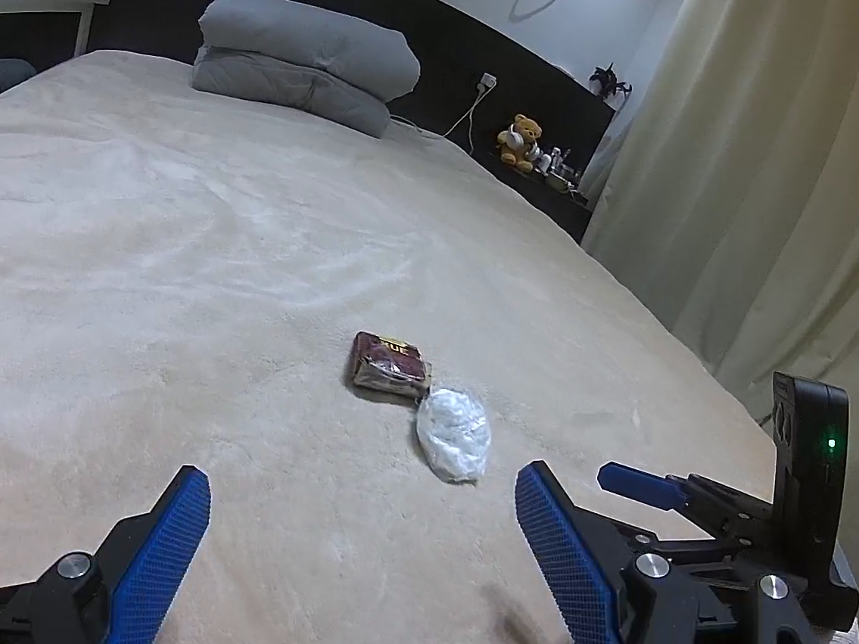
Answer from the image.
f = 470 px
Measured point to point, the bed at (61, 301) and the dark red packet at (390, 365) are 234 mm apart.
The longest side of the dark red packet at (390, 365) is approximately 60 mm.
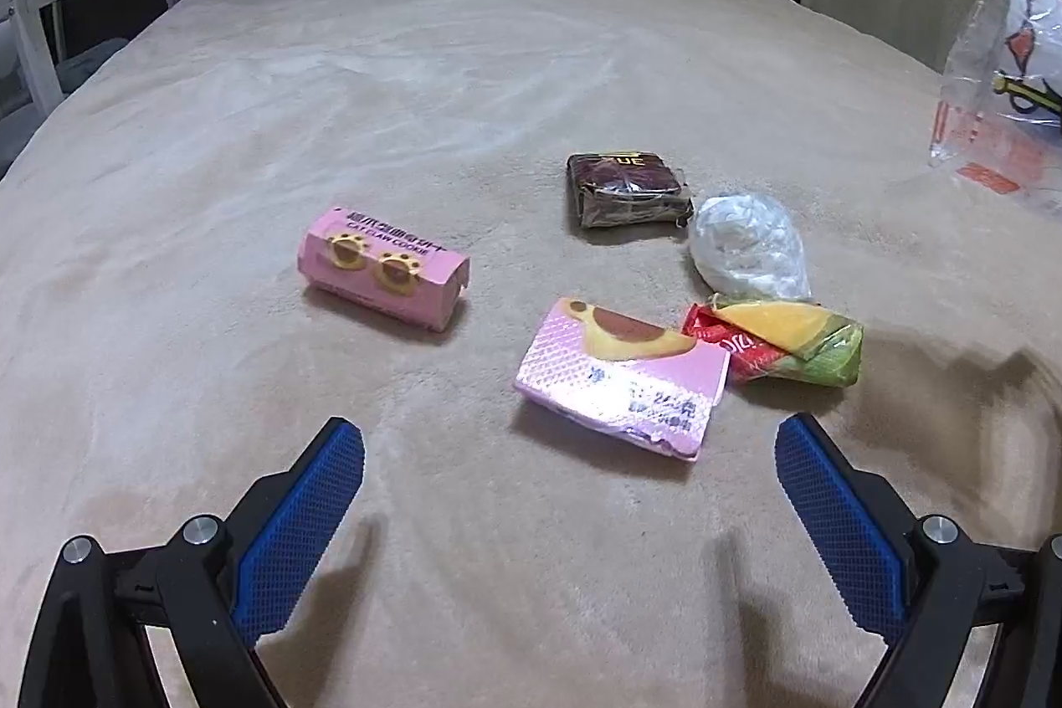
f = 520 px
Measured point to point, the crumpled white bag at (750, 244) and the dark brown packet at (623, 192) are 63 mm apart.
